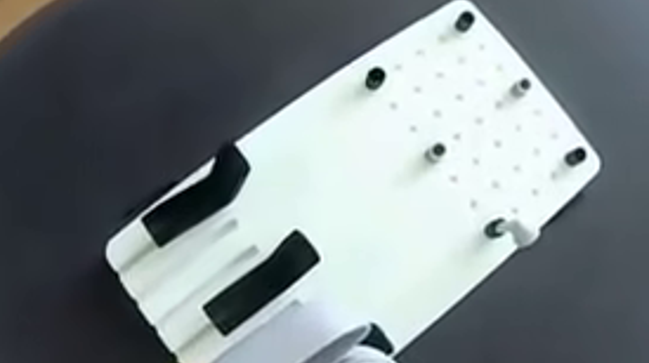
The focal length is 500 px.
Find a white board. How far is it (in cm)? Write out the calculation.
Position in the image: (392, 218)
Edges: (278, 113), (435, 319)
Span in pixels = sqrt((435 - 278)^2 + (319 - 113)^2) = 259 px
Actual span: about 15.8 cm
Depth = focal length * actual span / span in pixels = 500 * 15.8 / 259 = 30.5 cm
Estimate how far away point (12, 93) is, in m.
0.267
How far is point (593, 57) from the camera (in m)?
0.351
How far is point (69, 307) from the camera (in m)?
0.260
